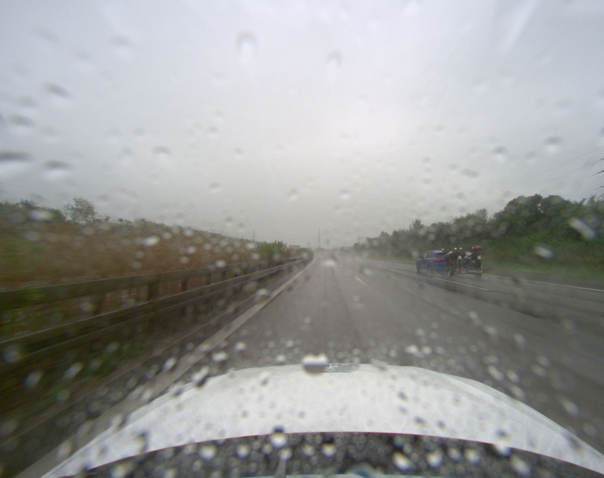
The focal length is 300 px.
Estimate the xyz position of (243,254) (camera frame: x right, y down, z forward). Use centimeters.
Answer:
(-275, 77, 1456)

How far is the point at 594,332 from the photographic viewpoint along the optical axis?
498cm

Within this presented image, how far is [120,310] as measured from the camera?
5.33 meters

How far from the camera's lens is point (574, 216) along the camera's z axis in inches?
857

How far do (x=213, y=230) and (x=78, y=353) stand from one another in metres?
6.60

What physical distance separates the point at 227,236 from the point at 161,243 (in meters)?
4.14

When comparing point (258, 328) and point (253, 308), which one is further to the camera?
point (253, 308)

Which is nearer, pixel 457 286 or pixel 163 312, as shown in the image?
pixel 163 312

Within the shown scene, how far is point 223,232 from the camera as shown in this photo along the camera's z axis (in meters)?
10.9

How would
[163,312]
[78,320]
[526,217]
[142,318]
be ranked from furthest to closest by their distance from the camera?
[526,217] > [163,312] > [142,318] > [78,320]

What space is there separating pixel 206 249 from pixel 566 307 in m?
9.68

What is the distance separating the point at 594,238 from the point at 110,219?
27.5 m

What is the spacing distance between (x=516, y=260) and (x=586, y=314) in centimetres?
2276

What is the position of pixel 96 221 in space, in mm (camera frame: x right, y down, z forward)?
(-3593, -295, 5581)

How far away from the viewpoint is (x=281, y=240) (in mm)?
20755

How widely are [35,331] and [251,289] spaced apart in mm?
7609

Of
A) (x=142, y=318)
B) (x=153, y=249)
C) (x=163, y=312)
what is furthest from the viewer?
(x=153, y=249)

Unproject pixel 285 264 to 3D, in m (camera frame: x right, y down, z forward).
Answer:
(-1.07, 1.76, 20.97)

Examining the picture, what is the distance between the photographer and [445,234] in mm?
49402

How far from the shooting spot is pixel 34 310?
3.49 m

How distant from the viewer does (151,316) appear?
4802 millimetres

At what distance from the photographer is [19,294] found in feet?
10.3
